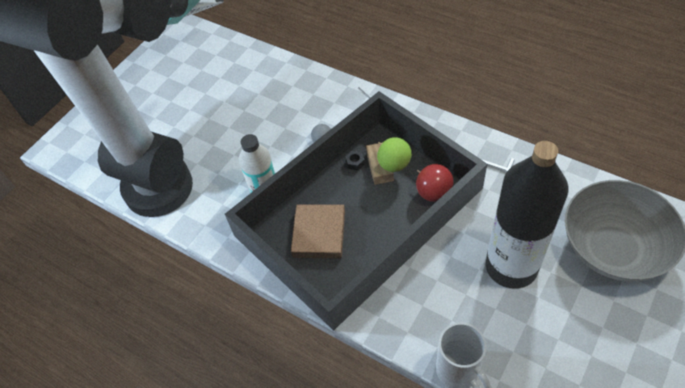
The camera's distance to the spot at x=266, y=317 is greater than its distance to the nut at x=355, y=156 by 0.53 m.
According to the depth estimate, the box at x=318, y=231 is 1.10 m from the camera.
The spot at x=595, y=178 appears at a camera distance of 1.14 m.
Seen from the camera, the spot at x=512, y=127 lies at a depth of 2.03 m.
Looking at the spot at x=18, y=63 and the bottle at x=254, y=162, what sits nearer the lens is the bottle at x=254, y=162.
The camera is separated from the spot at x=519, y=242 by 0.92 m.
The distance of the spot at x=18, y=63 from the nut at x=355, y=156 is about 1.42 m.
